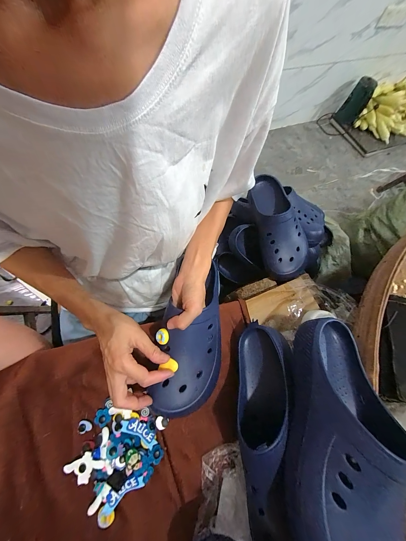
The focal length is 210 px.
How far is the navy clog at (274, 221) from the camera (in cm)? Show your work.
Opposite edges: (266, 174), (292, 279)
Actual size ≈ 25.2 cm
Size in pixels = √((292 − 266)² + (279 − 174)²) = 108 px
Distance = focal length × actual size ÷ size in pixels = 210 × 25.2 ÷ 108 = 49.0 cm
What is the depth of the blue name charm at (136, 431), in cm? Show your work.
Opposite edges: (122, 420), (156, 443)
Actual size ≈ 6.5 cm
Size in pixels = √((156 − 122)² + (443 − 420)²) = 41 px
Distance = focal length × actual size ÷ size in pixels = 210 × 6.5 ÷ 41 = 33.3 cm
